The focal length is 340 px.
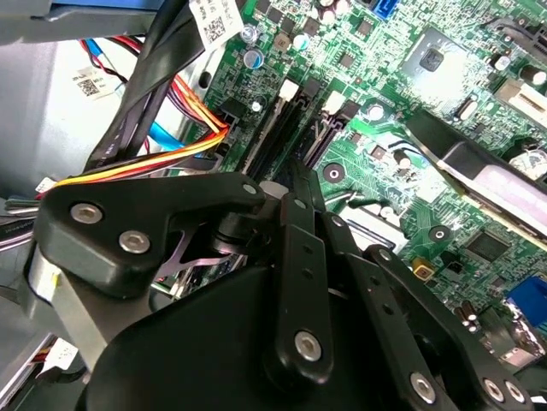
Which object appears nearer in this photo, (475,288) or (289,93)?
(289,93)

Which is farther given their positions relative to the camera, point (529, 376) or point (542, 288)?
point (542, 288)

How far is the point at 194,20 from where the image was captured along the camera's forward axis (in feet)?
0.329

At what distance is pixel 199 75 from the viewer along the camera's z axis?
169mm

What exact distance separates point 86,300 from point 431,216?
182 millimetres

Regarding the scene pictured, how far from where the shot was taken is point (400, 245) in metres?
0.200

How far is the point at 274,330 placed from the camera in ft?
0.211

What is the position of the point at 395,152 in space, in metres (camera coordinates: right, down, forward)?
(0.065, -0.027, 0.178)

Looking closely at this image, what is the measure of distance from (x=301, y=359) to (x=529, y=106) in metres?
0.157

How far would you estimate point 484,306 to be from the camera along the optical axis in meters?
0.224

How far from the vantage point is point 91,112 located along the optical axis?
201 mm

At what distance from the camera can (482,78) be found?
15.8cm

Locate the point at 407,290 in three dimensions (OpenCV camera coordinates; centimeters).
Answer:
(4.2, 2.7, 10.5)

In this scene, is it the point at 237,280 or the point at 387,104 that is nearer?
the point at 237,280

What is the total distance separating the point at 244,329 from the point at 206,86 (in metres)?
0.135

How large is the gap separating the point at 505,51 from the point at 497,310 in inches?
6.39

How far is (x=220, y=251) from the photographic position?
115 mm

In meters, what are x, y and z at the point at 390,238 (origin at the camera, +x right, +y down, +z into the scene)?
(0.069, 0.021, 0.199)

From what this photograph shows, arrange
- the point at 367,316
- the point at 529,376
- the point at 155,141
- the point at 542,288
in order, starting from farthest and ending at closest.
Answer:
the point at 542,288 > the point at 529,376 > the point at 155,141 > the point at 367,316

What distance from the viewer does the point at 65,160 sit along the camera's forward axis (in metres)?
0.219

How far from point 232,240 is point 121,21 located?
74 millimetres

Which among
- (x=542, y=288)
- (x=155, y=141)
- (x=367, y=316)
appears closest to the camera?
(x=367, y=316)
